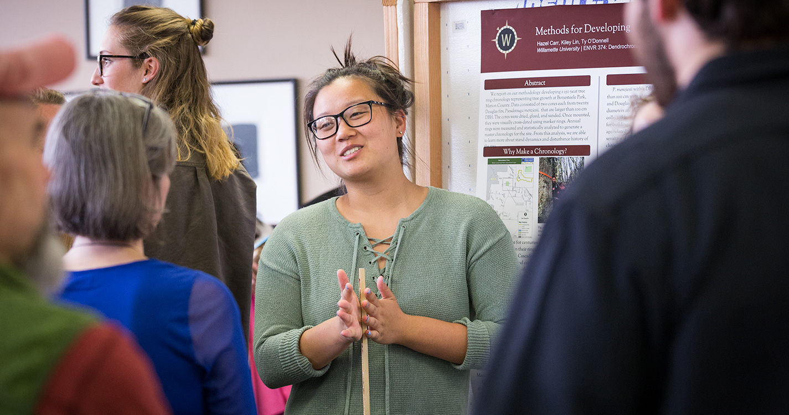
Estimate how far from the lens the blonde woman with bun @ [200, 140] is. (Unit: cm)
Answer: 163.9 centimeters
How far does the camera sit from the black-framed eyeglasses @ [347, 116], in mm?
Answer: 1610 millimeters
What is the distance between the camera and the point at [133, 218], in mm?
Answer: 1143 millimeters
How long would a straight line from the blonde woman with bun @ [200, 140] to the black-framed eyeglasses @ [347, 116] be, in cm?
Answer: 26.2 centimeters
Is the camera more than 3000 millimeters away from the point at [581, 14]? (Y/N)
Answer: N
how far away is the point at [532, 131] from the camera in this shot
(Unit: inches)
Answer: 69.8 inches
